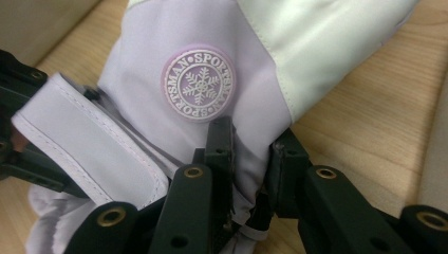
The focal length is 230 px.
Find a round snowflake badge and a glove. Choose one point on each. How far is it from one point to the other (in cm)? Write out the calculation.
Round snowflake badge: pixel (198, 76), depth ≈ 8.4 cm
Glove: pixel (244, 60), depth ≈ 8.8 cm
Gap in the image plane ≈ 1.9 cm
Depth gap = 8.8 - 8.4 = 0.4 cm
Straight-line distance = sqrt(gap in the image plane^2 + depth gap^2) = sqrt(1.9^2 + 0.4^2) = 1.9 cm
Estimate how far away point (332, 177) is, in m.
0.069
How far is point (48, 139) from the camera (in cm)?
8.3
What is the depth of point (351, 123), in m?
0.126
